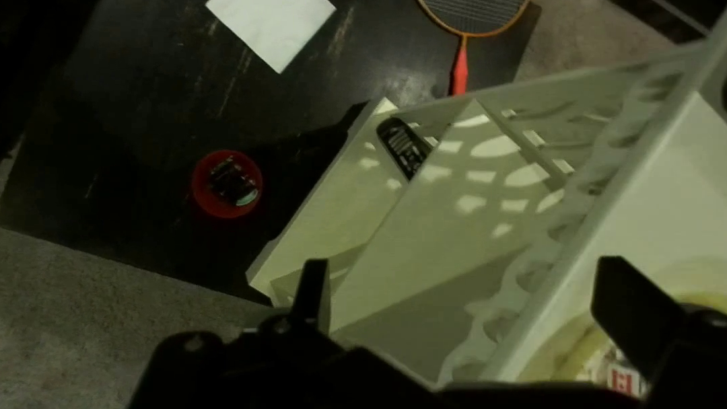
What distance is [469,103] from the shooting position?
0.603 meters

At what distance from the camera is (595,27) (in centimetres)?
154.8

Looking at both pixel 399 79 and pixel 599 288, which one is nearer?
pixel 599 288

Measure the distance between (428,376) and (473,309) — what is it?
4.04 inches

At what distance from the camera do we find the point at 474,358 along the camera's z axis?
12.52 inches

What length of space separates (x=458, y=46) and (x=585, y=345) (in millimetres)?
861

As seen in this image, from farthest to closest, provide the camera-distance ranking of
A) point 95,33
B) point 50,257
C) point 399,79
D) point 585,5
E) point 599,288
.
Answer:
point 585,5, point 50,257, point 399,79, point 95,33, point 599,288

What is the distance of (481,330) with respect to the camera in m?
0.333

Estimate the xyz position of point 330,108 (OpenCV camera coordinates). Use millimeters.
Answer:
(-63, -185, 960)

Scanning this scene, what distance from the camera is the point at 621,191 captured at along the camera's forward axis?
274 mm

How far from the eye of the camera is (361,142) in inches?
35.29

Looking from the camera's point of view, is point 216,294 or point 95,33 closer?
point 95,33

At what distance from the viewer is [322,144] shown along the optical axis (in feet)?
3.159

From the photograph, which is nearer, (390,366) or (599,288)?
(390,366)

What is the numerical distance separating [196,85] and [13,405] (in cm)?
105.7

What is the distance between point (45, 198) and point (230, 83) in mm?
369

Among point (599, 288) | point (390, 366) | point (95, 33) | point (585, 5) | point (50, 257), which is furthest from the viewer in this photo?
point (585, 5)

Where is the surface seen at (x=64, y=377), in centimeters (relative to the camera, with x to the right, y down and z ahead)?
(-80.0, 46.4, 132.6)

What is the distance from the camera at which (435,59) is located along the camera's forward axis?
1.011m

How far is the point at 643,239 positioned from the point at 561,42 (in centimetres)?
142.0

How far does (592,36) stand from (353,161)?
1.078 m

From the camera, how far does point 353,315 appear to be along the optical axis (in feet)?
1.965

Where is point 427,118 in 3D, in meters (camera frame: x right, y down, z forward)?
(0.101, -0.136, 0.785)
